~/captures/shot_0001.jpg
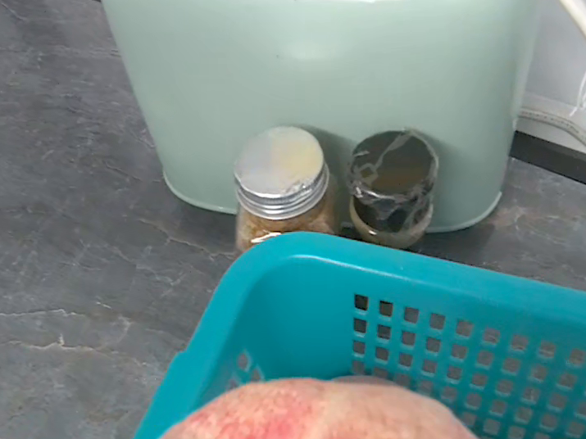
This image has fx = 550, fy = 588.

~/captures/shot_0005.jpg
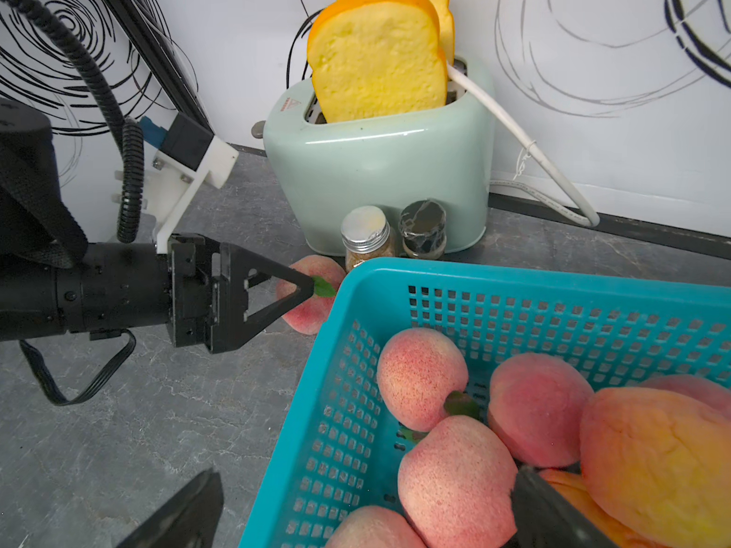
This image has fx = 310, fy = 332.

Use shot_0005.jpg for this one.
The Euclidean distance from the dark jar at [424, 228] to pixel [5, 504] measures 50.6 centimeters.
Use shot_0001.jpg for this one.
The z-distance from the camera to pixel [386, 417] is 8.8 centimeters.
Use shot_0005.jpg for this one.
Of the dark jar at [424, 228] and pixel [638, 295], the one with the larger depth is the dark jar at [424, 228].
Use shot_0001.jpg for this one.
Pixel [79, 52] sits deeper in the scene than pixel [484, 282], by 31.7 centimeters.
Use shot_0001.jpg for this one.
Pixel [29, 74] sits 51.5 centimeters from the camera.
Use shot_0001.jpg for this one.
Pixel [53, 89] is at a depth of 49.4 centimeters.
